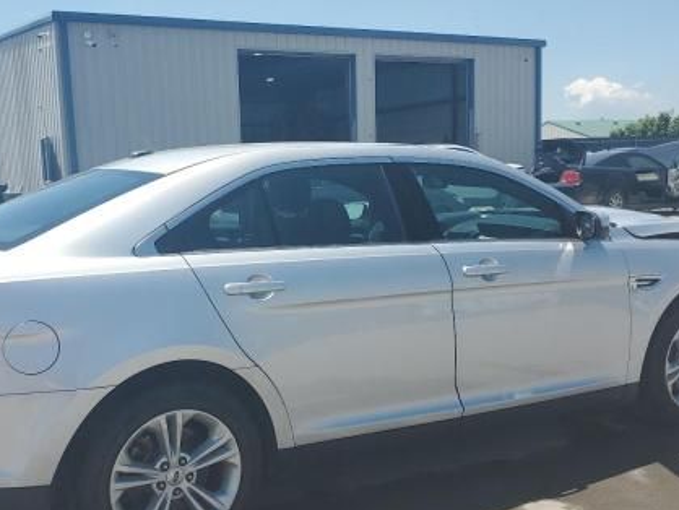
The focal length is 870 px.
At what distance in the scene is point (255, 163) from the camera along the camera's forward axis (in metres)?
3.63

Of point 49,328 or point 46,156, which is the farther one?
point 46,156

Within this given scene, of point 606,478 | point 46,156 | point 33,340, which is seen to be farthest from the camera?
point 46,156

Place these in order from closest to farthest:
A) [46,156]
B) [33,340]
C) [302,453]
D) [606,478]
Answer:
[33,340] < [302,453] < [606,478] < [46,156]

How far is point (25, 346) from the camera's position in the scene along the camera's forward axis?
284 centimetres

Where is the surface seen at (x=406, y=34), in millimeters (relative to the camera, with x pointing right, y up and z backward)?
(1468, 4850, -19466)

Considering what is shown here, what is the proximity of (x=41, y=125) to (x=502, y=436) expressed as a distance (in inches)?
532

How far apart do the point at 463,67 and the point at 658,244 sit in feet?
57.1

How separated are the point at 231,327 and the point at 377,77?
23.6m

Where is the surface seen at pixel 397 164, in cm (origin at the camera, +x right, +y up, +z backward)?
(26, 41, -401)

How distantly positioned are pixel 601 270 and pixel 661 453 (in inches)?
39.7

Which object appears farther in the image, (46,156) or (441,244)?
(46,156)

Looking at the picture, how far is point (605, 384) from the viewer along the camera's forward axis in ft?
14.5

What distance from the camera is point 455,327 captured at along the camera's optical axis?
3.82 meters

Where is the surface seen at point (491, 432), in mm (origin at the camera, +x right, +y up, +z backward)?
(841, -990, -4873)

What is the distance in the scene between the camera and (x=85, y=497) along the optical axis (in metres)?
2.99

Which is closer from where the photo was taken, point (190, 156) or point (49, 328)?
point (49, 328)

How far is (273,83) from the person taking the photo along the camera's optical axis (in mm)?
27011

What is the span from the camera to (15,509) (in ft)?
9.43

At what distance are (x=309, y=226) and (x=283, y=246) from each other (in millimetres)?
175

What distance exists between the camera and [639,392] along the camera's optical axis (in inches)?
183

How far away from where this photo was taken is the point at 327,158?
384 cm

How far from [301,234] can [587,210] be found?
1637mm
